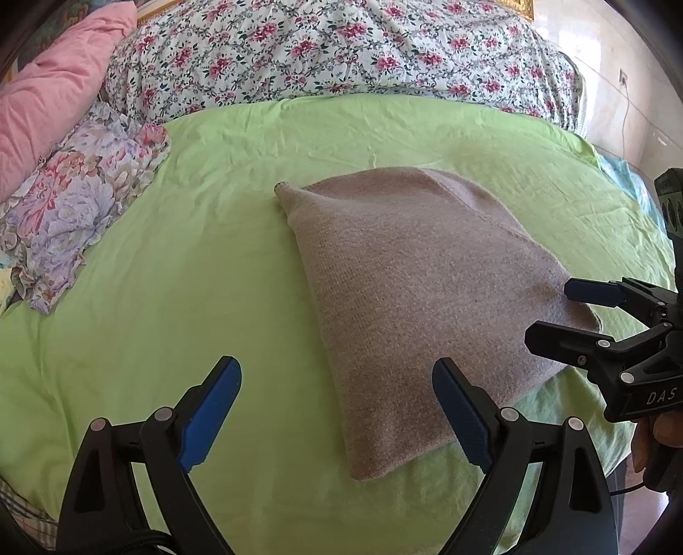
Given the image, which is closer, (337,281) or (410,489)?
(410,489)

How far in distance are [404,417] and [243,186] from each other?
370 millimetres

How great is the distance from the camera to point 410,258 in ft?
0.652

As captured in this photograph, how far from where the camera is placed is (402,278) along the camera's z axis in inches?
7.44

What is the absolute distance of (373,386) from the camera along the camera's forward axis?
0.498 ft

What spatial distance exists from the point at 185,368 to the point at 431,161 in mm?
490

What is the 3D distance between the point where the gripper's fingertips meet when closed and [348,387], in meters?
0.042

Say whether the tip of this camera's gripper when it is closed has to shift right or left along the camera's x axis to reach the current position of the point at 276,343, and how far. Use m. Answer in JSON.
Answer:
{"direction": "left", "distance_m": 0.050}

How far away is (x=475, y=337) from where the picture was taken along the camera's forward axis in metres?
0.156

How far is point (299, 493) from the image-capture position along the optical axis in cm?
13.4

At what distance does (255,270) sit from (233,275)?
0.082 ft

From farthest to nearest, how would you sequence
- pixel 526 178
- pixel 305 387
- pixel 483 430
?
pixel 526 178, pixel 305 387, pixel 483 430

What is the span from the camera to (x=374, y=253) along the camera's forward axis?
0.206m

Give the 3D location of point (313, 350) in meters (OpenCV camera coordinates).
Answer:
(-0.019, 0.052, 0.205)

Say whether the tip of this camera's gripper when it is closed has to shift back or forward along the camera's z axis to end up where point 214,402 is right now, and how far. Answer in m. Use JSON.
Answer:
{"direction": "back", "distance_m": 0.050}

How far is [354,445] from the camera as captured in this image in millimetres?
139

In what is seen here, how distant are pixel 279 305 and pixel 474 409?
0.626ft

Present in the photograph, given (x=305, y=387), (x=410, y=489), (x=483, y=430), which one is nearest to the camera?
(x=483, y=430)

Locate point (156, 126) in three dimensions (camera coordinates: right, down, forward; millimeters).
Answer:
(-402, -355, 403)

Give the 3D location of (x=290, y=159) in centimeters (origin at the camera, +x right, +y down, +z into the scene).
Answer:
(-8.0, -21.2, 40.3)

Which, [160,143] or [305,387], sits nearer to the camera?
[305,387]

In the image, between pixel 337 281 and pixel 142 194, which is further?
pixel 142 194

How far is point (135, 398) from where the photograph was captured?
0.567ft

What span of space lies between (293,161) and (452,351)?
377 millimetres

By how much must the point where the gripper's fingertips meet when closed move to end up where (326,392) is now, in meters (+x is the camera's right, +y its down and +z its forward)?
(-0.008, 0.044, 0.052)

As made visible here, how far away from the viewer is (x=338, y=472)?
144 millimetres

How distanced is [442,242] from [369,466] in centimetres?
17.7
